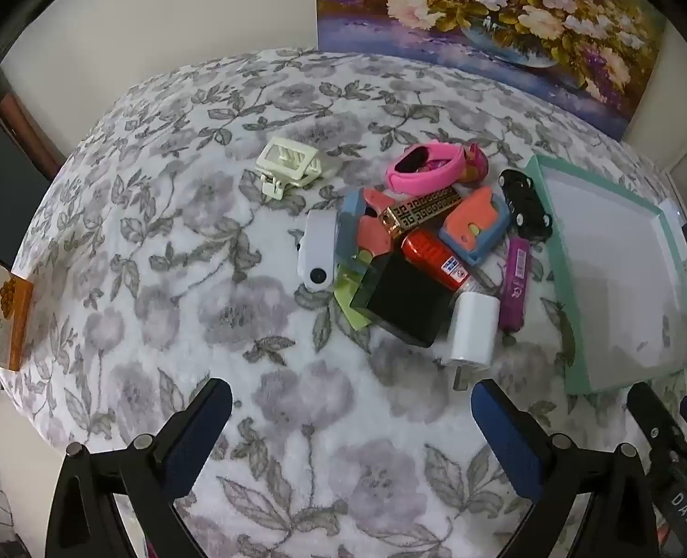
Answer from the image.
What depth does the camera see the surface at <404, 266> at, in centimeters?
Roughly 16.4 cm from the viewpoint.

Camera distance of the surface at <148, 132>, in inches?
Close to 12.4 in.

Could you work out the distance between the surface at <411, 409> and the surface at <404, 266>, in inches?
Roughly 3.7 in in a straight line.

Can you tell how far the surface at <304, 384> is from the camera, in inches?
It's roughly 7.1 in from the lens.

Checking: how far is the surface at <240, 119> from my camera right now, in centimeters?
29.6 cm or so.

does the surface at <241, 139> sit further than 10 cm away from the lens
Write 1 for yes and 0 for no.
1

